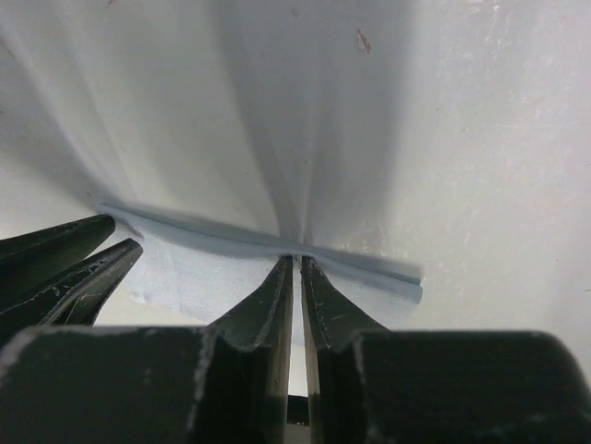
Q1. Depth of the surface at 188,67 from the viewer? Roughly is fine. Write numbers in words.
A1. One hundred ten millimetres

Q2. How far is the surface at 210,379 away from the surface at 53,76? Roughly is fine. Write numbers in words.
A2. One hundred thirty millimetres

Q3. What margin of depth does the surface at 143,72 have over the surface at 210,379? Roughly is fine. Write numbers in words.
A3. Seventy-six millimetres

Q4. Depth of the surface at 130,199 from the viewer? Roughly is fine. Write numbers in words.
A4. One hundred fifty-two millimetres

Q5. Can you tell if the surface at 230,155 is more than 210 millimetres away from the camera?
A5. No

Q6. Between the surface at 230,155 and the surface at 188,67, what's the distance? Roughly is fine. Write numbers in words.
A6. Thirty-one millimetres

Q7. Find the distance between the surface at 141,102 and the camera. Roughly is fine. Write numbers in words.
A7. One hundred twenty-one millimetres

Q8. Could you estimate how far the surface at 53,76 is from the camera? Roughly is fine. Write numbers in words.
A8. One hundred twenty-one millimetres

